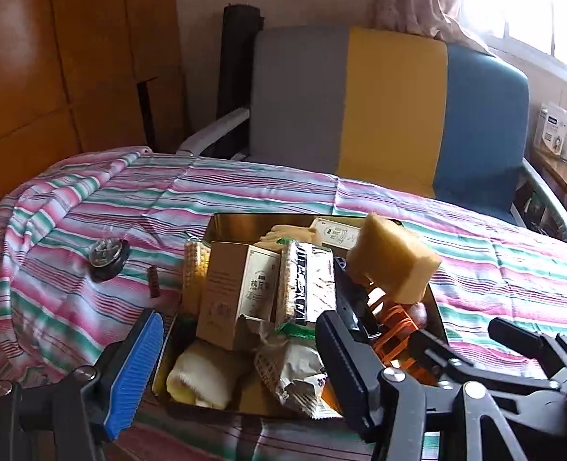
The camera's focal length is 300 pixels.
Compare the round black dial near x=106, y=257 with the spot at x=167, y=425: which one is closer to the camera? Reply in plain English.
The spot at x=167, y=425 is closer.
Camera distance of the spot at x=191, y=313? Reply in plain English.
The camera is 28.0 cm from the spot at x=191, y=313.
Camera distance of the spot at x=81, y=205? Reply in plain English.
That's 53.5 cm.
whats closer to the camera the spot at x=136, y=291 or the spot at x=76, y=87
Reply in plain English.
It's the spot at x=136, y=291.
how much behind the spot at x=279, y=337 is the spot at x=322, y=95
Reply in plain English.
79.7 cm more distance.
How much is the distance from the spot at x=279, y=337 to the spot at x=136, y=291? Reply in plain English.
Estimated: 23.1 cm.
